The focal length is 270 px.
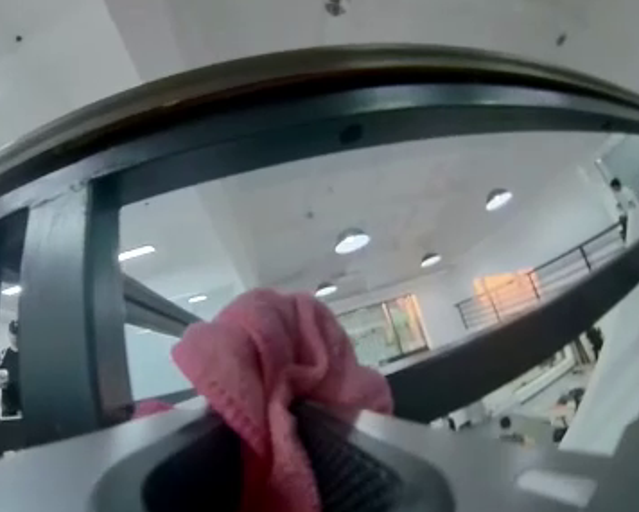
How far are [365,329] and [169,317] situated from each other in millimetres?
7293

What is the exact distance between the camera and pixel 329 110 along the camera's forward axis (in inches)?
6.74

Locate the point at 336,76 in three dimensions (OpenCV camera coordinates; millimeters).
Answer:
(16, -122, 170)

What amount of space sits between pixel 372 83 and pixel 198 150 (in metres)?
0.129

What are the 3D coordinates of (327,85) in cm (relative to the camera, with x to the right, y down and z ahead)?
(0.9, -11.5, 17.0)

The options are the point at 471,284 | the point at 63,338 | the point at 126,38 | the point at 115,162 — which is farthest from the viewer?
the point at 471,284

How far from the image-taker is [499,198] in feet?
14.548

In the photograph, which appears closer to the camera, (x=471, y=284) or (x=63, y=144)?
(x=63, y=144)

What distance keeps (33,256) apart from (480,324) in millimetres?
7999

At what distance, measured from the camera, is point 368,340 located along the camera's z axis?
289.00 inches

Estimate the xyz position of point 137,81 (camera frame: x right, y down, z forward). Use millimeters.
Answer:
(-826, -864, 981)

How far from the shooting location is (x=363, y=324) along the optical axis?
293.30 inches

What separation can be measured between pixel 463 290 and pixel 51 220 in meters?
8.056

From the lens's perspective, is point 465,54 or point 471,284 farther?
point 471,284

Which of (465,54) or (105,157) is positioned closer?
(105,157)

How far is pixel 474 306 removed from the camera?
6.758m

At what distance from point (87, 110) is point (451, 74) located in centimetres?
27.6

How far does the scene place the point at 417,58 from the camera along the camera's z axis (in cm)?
18.8

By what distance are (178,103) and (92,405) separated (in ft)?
0.604

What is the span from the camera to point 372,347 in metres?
7.292

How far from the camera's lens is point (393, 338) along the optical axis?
748.9 cm

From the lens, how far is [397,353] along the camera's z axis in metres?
7.345

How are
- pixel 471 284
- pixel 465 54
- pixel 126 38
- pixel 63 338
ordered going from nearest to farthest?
pixel 63 338
pixel 465 54
pixel 126 38
pixel 471 284
